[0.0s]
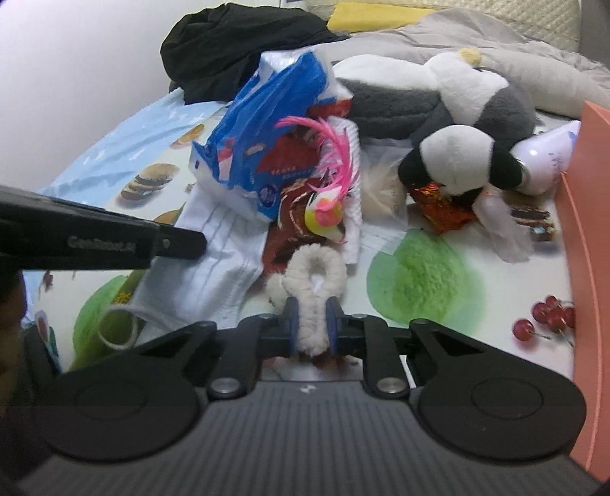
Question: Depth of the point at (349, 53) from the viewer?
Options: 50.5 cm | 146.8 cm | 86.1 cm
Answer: 50.5 cm

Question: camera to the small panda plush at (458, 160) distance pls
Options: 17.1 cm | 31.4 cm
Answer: 17.1 cm

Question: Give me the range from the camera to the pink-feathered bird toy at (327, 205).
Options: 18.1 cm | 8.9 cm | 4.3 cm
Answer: 18.1 cm

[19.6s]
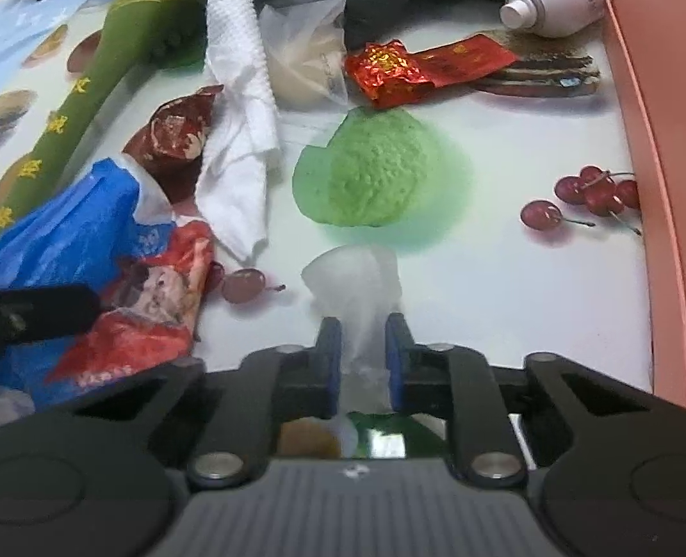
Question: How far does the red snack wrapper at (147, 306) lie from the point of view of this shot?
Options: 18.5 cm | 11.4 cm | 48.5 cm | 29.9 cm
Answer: 18.5 cm

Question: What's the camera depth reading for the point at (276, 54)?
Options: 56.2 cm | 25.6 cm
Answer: 25.6 cm

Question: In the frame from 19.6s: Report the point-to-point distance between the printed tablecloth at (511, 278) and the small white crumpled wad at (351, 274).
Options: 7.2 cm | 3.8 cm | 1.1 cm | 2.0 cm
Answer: 7.2 cm

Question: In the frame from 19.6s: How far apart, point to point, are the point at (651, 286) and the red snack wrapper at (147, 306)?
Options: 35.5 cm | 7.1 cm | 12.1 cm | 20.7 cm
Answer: 20.7 cm

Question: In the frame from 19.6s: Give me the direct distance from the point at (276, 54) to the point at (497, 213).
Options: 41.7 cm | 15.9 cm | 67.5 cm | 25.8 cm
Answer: 15.9 cm

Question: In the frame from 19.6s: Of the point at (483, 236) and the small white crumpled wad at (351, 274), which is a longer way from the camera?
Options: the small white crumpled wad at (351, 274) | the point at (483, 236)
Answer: the point at (483, 236)

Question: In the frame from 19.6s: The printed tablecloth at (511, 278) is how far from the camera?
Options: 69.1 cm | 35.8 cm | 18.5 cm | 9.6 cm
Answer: 18.5 cm

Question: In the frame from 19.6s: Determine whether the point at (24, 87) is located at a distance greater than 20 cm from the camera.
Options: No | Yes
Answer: Yes

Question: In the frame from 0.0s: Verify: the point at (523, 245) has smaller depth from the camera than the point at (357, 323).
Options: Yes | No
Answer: No

